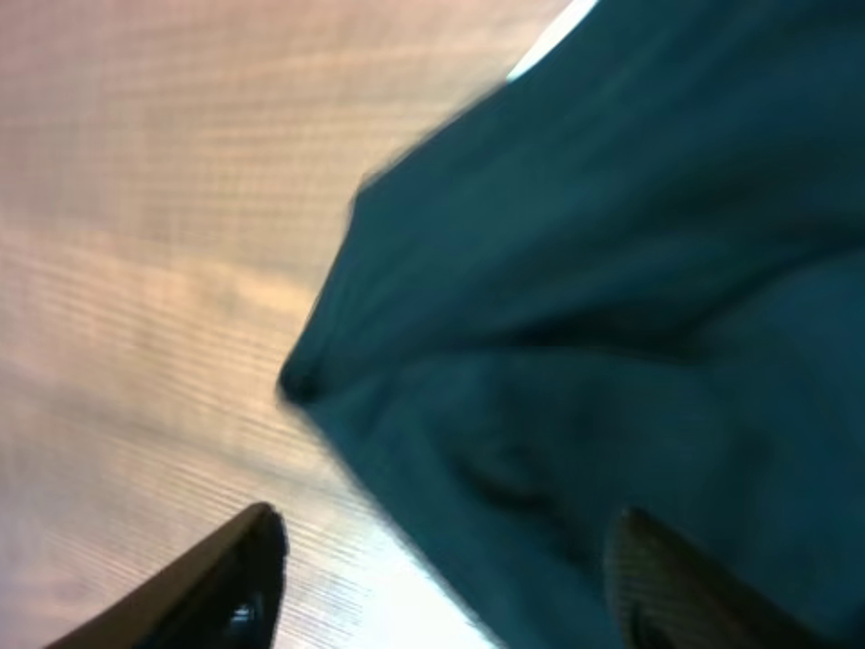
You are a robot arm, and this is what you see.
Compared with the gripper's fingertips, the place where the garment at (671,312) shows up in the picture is higher.
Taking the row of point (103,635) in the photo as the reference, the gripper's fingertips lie above it.
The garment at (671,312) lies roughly 0.124m from the fingertips.
